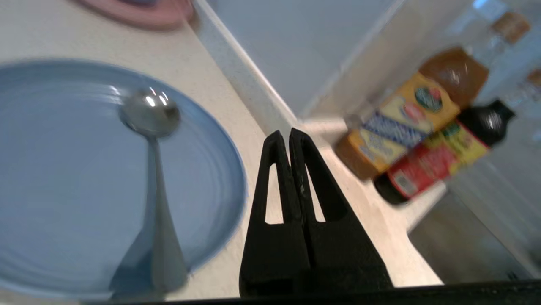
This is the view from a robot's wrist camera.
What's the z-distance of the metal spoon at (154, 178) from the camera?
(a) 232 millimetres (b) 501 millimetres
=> a
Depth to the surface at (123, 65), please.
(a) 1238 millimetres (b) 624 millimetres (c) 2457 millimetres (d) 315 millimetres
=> d
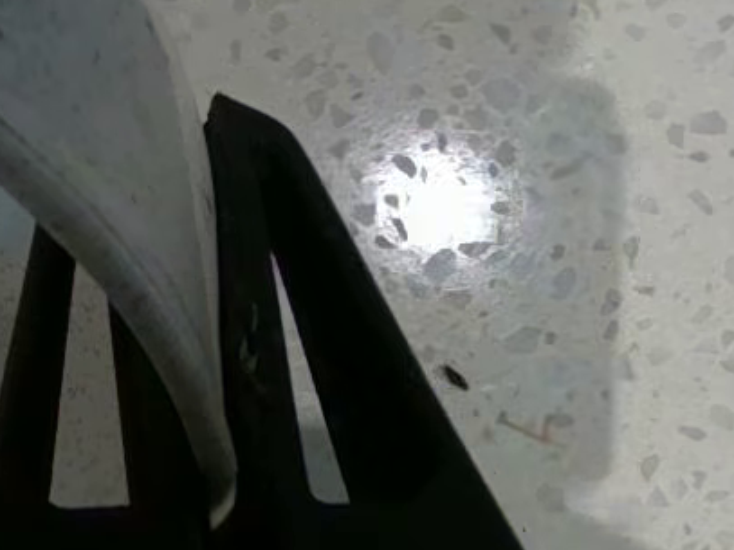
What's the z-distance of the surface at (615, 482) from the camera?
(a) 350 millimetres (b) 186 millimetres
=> b
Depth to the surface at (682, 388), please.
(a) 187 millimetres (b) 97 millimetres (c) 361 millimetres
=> a
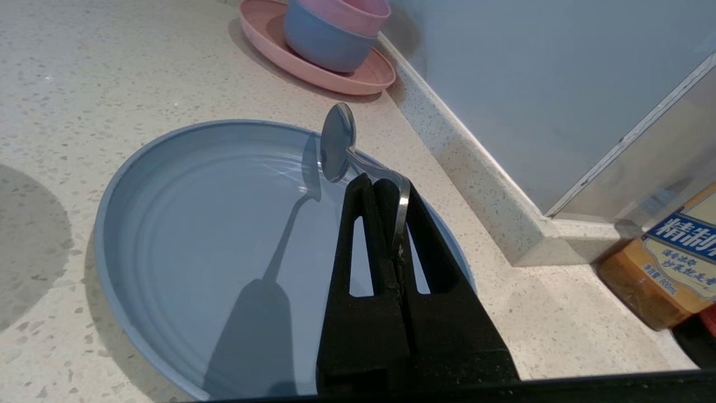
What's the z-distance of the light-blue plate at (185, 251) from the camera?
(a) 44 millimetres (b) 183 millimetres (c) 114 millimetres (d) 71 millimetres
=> b
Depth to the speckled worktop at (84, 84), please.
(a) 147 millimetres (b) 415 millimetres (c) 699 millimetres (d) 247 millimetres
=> d
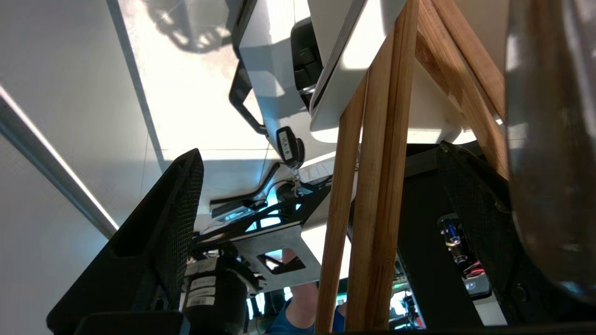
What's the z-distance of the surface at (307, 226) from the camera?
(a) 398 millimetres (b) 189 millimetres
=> a
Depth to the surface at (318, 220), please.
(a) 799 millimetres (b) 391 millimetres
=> b
